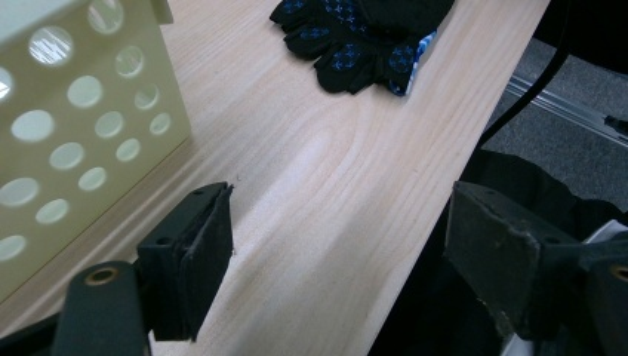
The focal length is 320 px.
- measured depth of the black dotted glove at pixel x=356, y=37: 7.0 in
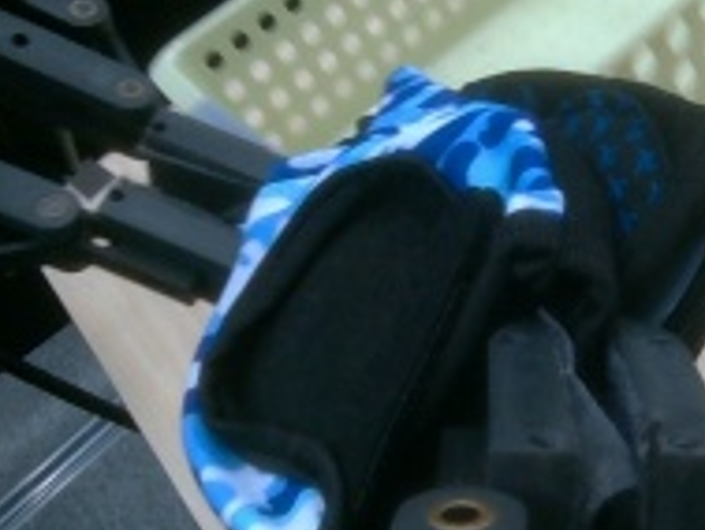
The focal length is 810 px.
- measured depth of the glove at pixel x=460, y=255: 3.8 in
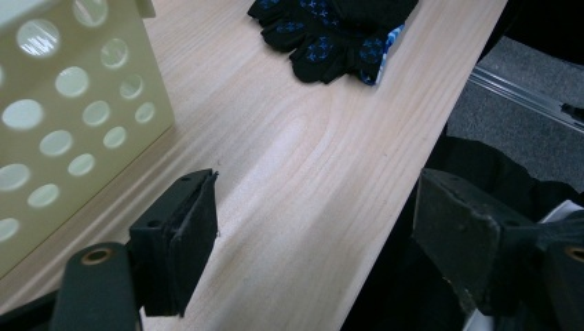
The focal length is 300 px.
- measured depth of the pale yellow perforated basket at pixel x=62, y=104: 3.5 in
